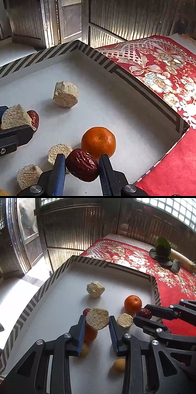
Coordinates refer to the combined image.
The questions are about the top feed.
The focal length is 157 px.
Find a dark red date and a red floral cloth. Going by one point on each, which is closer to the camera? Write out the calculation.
Dark red date: at (81, 165), depth ≈ 10.9 cm
Red floral cloth: at (192, 167), depth ≈ 14.5 cm
Compare the depths: 10.9 < 14.5
Closer: dark red date
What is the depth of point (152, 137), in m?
0.169
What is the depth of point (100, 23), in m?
0.873
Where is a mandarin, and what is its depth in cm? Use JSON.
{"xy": [98, 142], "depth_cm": 13.9}
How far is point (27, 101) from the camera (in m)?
0.207
